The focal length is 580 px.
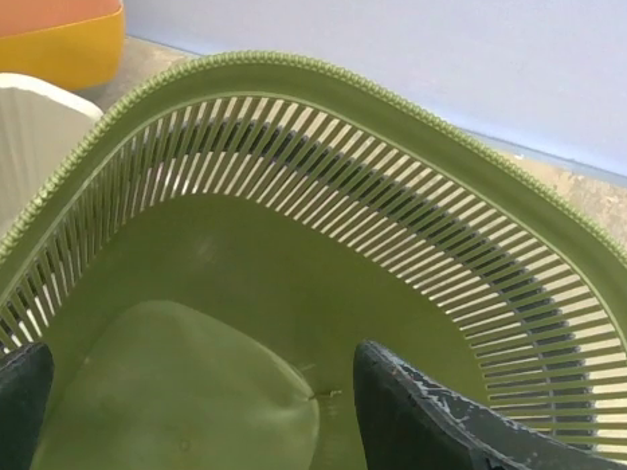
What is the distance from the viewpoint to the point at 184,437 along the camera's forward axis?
1.420ft

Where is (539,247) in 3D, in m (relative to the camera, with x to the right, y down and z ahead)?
(0.094, 0.006, 0.259)

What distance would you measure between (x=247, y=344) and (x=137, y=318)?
0.09 m

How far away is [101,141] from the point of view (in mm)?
177

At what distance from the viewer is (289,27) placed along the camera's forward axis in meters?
0.59

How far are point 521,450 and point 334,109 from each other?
0.17m

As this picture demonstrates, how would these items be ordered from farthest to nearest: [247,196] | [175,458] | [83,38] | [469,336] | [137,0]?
[137,0] > [175,458] > [83,38] > [469,336] > [247,196]

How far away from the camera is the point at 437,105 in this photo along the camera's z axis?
697 millimetres

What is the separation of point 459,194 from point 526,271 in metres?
0.05

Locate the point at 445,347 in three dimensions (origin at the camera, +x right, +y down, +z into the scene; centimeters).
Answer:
(7.1, 6.2, 33.0)

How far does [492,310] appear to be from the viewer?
0.30 meters

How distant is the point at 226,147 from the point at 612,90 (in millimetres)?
553

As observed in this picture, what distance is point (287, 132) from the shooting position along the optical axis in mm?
245

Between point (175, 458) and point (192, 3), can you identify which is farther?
point (192, 3)

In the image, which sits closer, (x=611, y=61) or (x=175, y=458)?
(x=175, y=458)

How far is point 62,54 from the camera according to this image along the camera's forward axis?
0.39 m

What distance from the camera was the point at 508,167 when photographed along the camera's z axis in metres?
0.24

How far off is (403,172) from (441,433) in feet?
0.57

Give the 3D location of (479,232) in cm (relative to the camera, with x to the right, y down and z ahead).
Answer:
(7.2, -0.1, 26.7)

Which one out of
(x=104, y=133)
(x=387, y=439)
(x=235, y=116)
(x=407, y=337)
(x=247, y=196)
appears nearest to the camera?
(x=387, y=439)

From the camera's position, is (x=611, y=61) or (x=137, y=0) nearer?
(x=137, y=0)

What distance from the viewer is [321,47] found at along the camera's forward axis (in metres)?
0.62

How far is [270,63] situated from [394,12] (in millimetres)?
403
